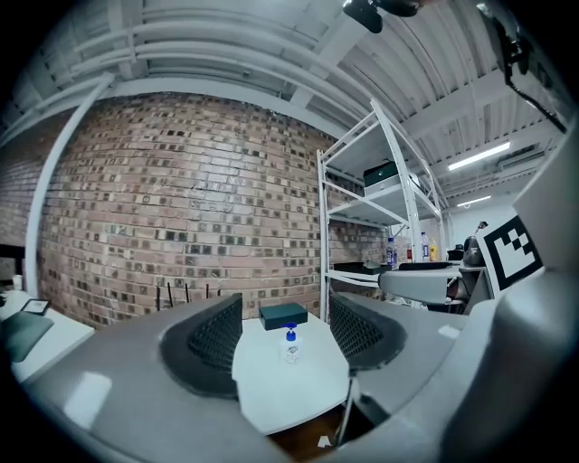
distance from camera to the spot at (219, 281) (cm)?

65.6

In terms of distance to the camera, which is greater: the spot at (270, 285) or the spot at (319, 107)?

spot at (319, 107)

I'd like to know which is nearer the camera: the spot at (204, 245) or the spot at (412, 220).

spot at (412, 220)

Which would the camera see as farther away: the spot at (355, 174) or the spot at (363, 213)?

spot at (355, 174)

What's the spatial distance between the spot at (319, 107) and the spot at (363, 213) (cm)?

135.6

